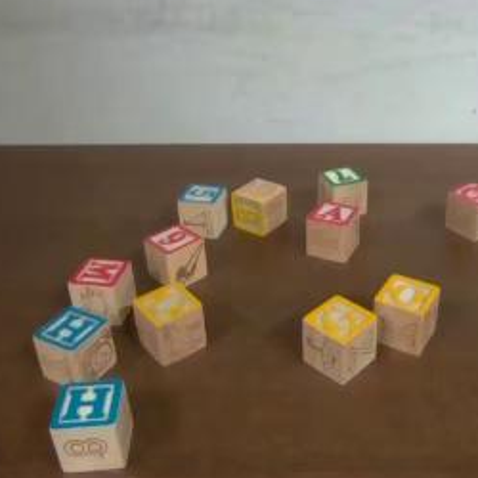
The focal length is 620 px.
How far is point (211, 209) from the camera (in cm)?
46.6
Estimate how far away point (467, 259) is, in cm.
44.4
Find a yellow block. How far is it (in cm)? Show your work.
Position in the image: (410, 295)
Edge pixels: (384, 287), (433, 302)
Size in the image = √((433 − 384)² + (302 − 287)²) = 51 px
Physical size ≈ 3.0 cm
Depth = focal length × physical size ÷ size in the image = 620 × 3.0 ÷ 51 = 36.5 cm
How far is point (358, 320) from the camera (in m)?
0.338
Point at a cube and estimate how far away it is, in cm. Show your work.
Position in the image: (90, 421)
Edge pixels: (88, 382), (94, 468)
Size in the image = √((94 − 88)² + (468 − 382)²) = 86 px
Physical size ≈ 3.9 cm
Depth = focal length × physical size ÷ size in the image = 620 × 3.9 ÷ 86 = 28.1 cm
